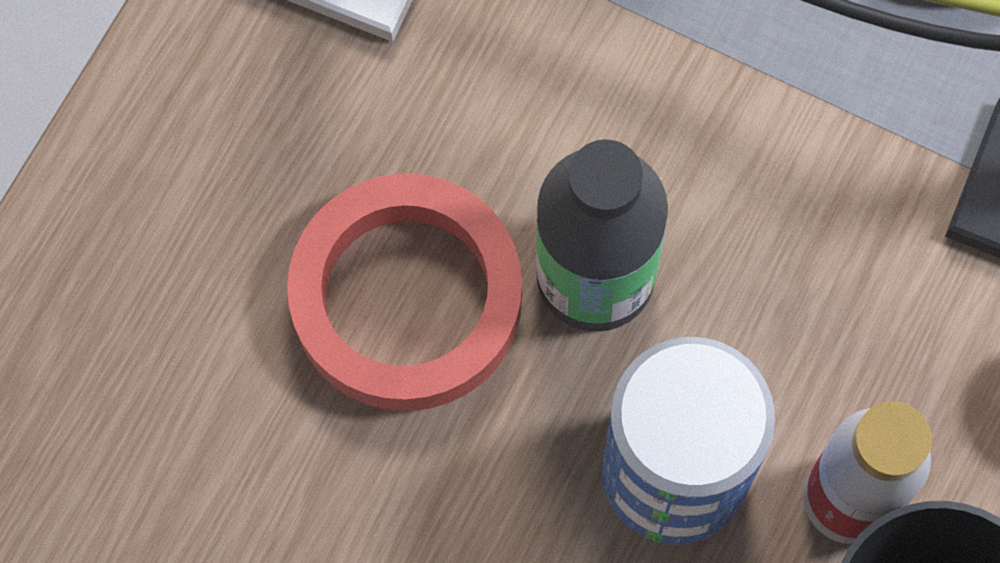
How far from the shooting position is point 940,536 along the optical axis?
949mm

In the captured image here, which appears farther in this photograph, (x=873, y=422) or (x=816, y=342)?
(x=816, y=342)

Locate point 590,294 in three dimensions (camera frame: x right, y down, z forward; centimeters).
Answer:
(3.9, 0.6, 97.8)

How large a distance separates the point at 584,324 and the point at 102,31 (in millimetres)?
879

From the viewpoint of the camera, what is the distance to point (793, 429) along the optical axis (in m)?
1.02

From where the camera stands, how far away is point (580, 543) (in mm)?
1010

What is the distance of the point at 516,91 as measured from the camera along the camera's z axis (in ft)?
3.51

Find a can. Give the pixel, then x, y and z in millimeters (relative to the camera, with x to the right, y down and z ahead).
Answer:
[686, 439], at (75, 63, 898)

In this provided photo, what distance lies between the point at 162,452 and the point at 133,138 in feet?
0.50

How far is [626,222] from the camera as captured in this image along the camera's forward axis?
0.93 meters

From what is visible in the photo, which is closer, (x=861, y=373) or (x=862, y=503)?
(x=862, y=503)

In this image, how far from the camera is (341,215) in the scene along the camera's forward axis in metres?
1.03

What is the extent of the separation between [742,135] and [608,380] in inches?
5.34

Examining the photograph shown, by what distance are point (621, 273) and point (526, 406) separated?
10.6 centimetres

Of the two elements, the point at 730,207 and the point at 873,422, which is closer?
the point at 873,422

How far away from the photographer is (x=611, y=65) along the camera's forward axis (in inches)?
42.29

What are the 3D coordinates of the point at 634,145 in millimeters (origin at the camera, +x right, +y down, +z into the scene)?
(64, -65, 1063)

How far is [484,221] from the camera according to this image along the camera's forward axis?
3.372ft
